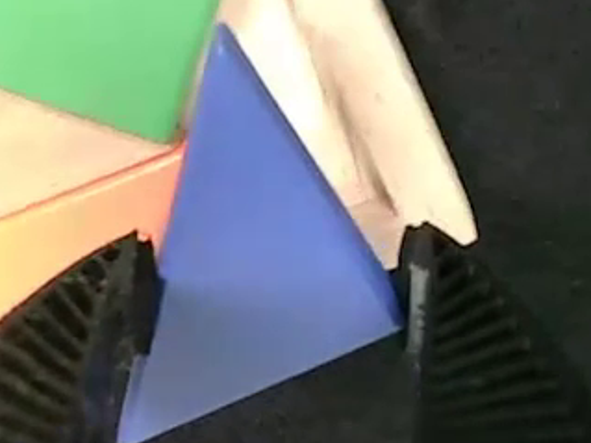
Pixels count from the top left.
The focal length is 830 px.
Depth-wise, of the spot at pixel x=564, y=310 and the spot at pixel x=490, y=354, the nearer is the spot at pixel x=490, y=354.
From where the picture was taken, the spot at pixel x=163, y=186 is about 136 millimeters away.
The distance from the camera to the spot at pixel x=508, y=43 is 130 millimeters.
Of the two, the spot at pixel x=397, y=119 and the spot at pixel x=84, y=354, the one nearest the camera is the spot at pixel x=84, y=354.
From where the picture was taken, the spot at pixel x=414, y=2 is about 127 millimeters away.
